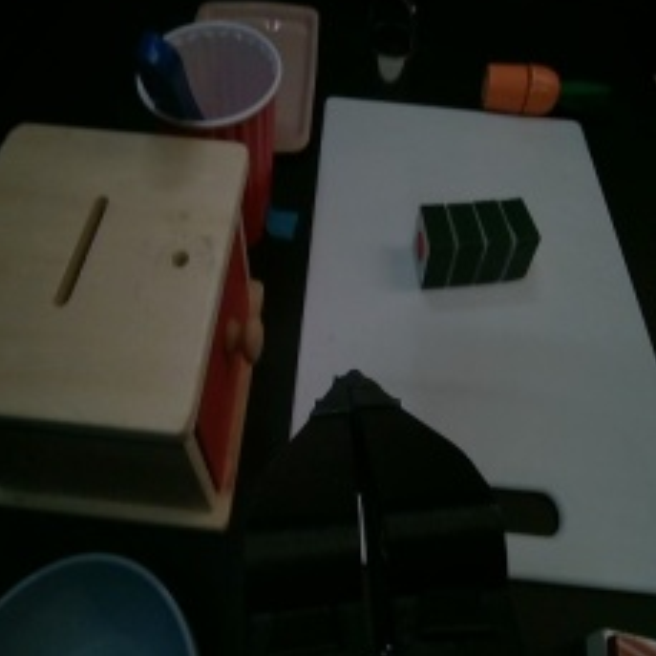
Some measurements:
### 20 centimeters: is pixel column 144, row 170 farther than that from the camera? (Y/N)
Y

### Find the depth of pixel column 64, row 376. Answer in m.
0.215

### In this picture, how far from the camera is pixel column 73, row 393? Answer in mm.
210

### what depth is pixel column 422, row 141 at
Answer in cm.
45.7

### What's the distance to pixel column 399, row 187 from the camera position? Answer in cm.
42.7

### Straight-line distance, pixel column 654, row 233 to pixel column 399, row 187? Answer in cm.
24.5

